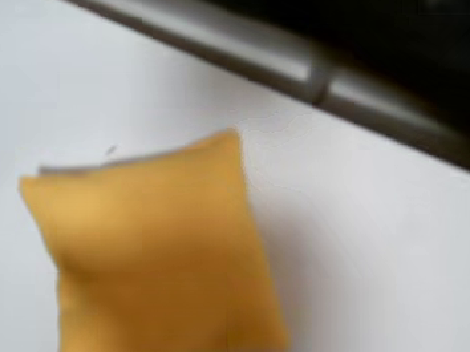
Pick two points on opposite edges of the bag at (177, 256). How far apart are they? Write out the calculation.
True span ~ 8.1 cm
Endpoints: (58, 283), (260, 239)
Apparent span = sqrt((260 - 58)**2 + (283 - 239)**2) = 207 px
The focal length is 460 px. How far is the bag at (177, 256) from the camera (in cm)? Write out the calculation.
Depth = focal length * true span / apparent span = 460 * 8.1 / 207 = 18.0 cm
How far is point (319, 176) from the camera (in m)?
0.20
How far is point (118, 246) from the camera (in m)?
0.18
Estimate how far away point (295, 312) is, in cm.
18.4
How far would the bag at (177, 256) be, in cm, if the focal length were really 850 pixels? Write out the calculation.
Depth = focal length * true span / apparent span = 850 * 8.1 / 207 = 33.3 cm
